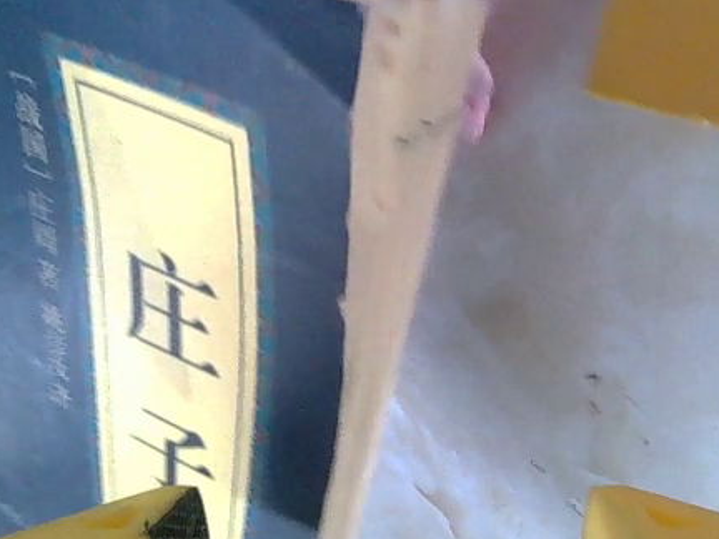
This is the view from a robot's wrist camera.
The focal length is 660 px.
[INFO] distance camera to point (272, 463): 9.4 cm
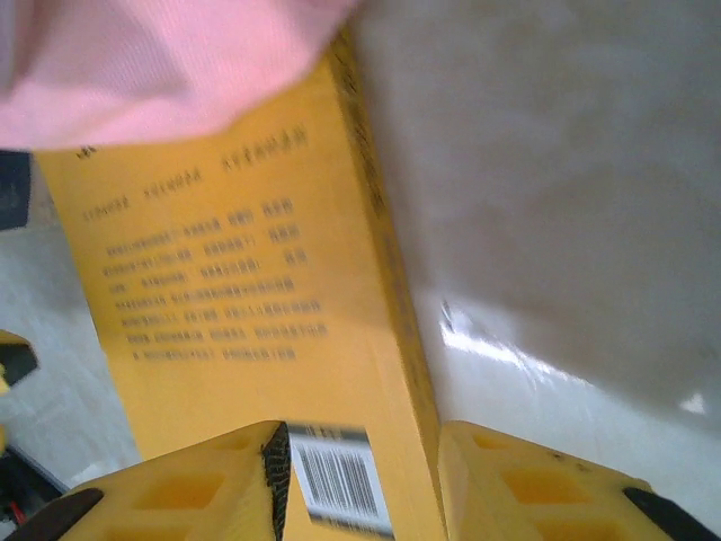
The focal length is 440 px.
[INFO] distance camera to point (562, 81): 8.9 cm
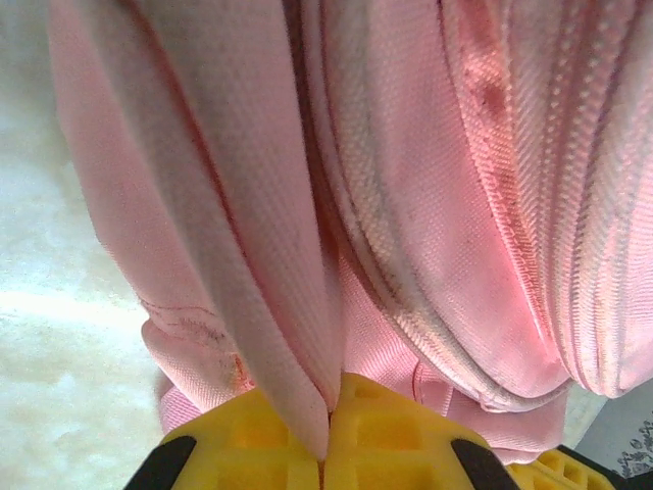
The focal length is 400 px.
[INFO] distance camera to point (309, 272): 6.6 cm
